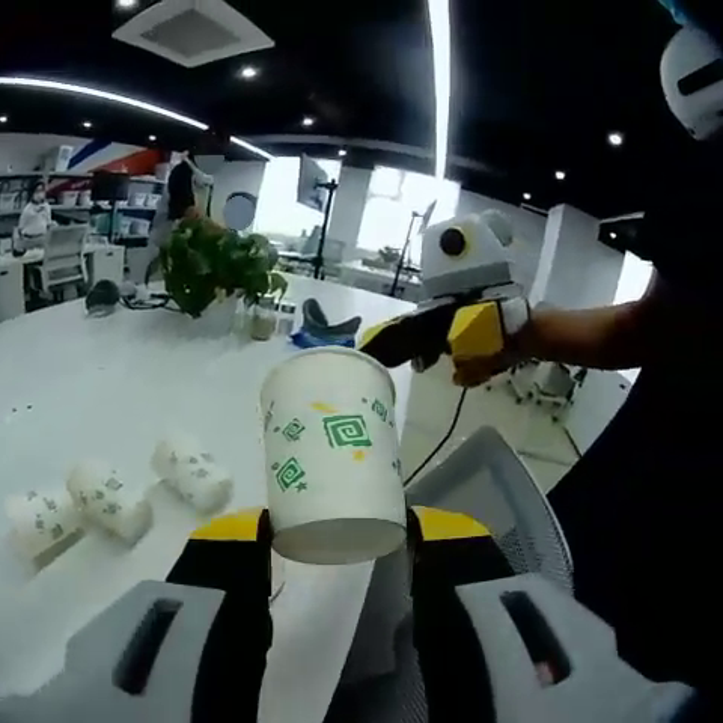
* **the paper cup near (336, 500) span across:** 0.049 metres.
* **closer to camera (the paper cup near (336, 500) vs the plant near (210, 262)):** The paper cup.
